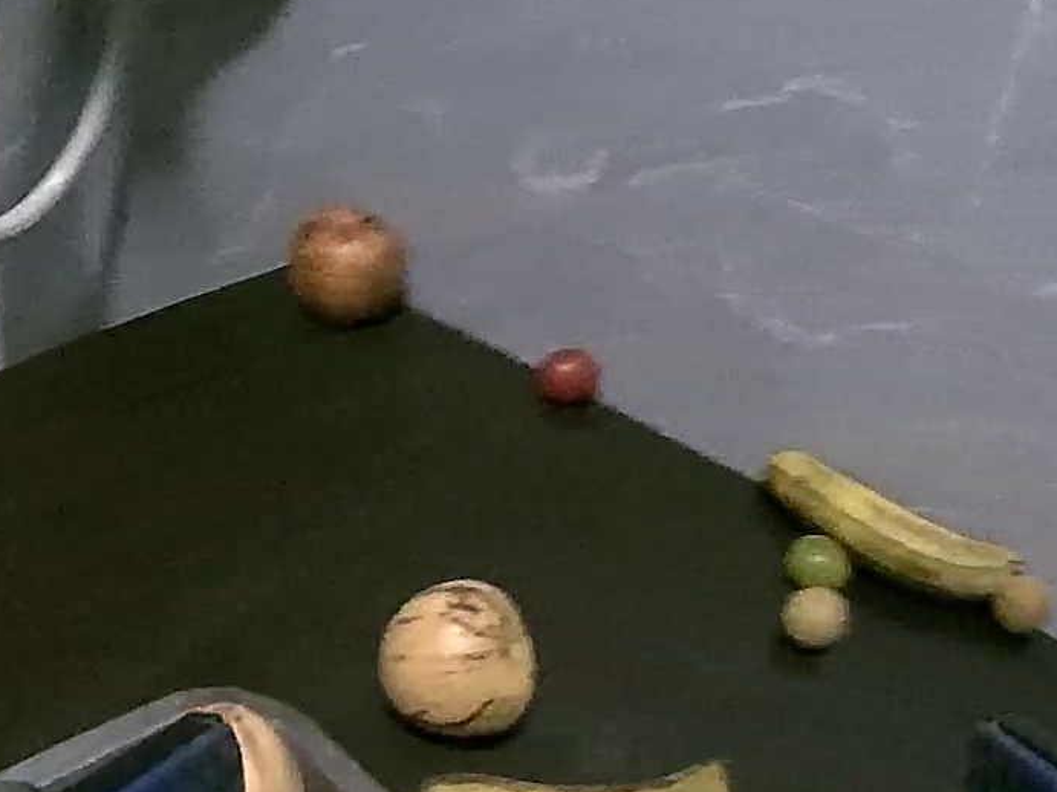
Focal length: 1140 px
Operator: To get to the small red fruit at (566, 378) in this view, which way must the apple at (349, 266) slide, left or right?
A: left B: right
Robot: B
Operator: Does the apple at (349, 266) have a width larger than 0.036 m?
A: No B: Yes
Robot: B
